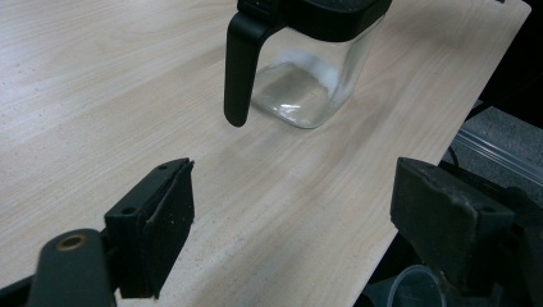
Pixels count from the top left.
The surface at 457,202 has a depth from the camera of 6.9 cm.
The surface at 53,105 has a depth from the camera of 17.9 cm.
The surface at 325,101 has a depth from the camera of 20.5 cm.
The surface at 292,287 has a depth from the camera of 12.8 cm.
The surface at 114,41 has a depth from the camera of 22.9 cm.
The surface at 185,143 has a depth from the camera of 17.2 cm.
